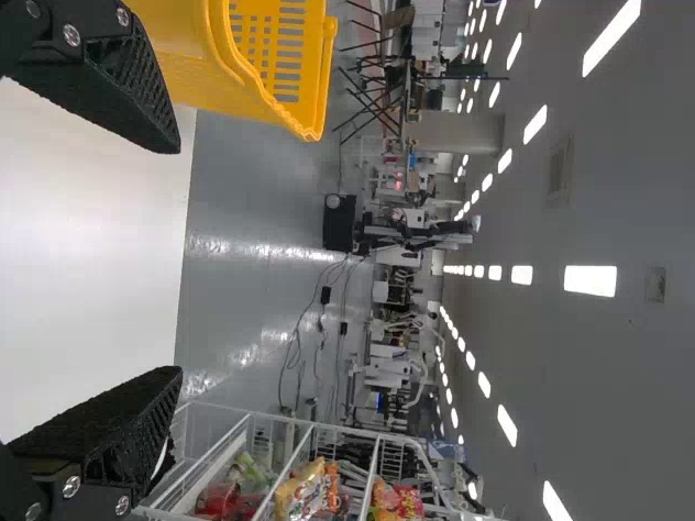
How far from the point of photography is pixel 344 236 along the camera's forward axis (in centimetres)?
449.4

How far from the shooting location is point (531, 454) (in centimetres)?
546.2

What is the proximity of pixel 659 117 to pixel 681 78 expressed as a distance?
0.30 metres

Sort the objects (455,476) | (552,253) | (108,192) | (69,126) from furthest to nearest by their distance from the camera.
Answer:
(552,253)
(455,476)
(108,192)
(69,126)

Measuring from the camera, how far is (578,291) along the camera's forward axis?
4406 millimetres

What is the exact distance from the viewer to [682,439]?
2665 mm

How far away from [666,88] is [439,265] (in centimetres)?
671.3

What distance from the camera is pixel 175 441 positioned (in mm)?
1825

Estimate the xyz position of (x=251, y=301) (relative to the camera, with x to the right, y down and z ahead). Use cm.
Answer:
(-61.5, 26.5, 279.1)

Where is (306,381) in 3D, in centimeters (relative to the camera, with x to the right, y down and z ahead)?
(-42.0, 124.6, 444.3)

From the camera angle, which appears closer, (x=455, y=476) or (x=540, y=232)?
(x=455, y=476)

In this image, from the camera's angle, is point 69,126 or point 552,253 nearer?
point 69,126

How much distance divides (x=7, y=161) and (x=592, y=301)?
460.6 cm

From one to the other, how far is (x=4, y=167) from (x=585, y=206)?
194.69 inches

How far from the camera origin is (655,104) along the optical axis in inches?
128.47

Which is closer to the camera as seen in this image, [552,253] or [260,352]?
[260,352]

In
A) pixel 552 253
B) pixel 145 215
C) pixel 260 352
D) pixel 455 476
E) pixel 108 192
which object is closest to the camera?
pixel 108 192

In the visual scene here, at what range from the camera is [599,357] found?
3.84 meters

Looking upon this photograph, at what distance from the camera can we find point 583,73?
186.35 inches

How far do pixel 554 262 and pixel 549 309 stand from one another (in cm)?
58.9

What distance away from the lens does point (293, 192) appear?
3.49m

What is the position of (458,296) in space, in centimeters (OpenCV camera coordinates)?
(247.3, 80.3, 967.8)

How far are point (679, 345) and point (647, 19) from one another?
267.6 centimetres
